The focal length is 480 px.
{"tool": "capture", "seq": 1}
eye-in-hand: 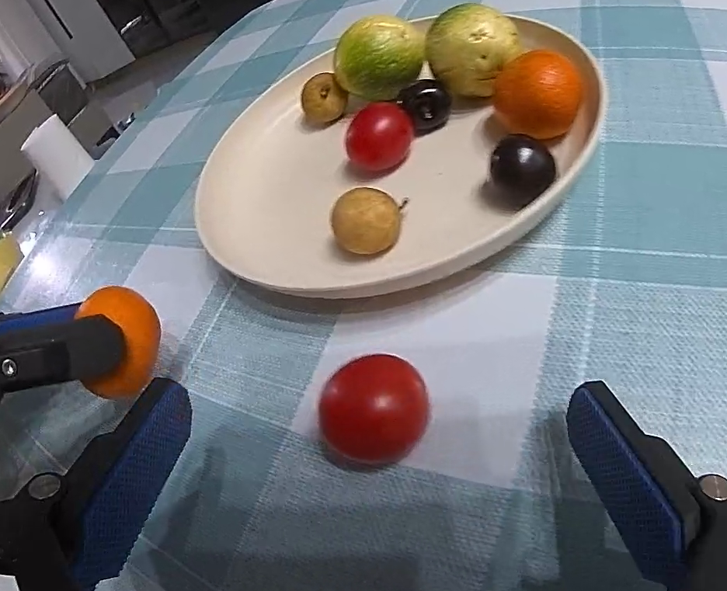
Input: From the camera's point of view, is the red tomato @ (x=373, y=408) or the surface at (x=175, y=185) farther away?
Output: surface at (x=175, y=185)
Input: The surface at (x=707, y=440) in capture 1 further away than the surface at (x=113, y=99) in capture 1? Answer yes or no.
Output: no
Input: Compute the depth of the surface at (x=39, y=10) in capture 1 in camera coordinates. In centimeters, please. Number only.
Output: 223.0
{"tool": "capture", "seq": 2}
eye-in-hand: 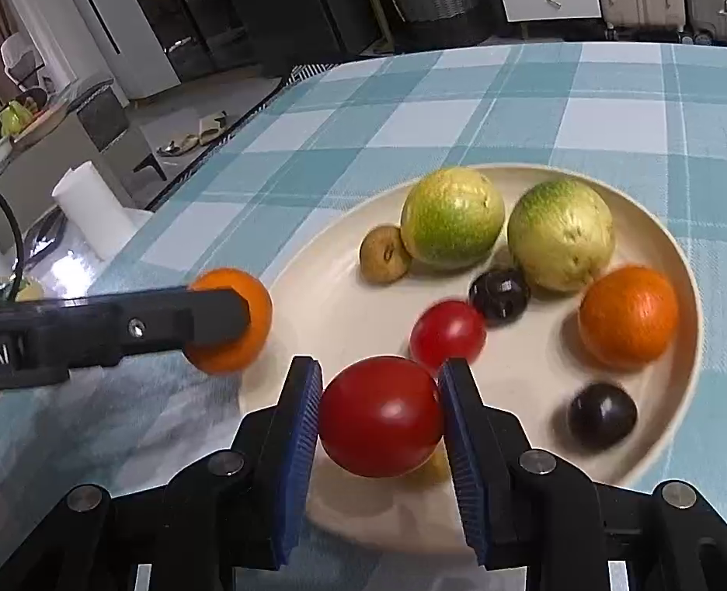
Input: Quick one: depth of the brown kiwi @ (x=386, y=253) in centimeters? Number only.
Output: 23.2
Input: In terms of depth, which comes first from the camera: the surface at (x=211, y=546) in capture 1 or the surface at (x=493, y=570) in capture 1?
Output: surface at (x=493, y=570) in capture 1
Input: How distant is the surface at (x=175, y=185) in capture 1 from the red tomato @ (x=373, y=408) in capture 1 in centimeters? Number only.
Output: 24.2
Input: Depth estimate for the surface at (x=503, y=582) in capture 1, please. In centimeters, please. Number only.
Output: 10.6
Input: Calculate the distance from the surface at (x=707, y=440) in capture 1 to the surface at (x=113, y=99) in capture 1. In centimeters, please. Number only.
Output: 292.1
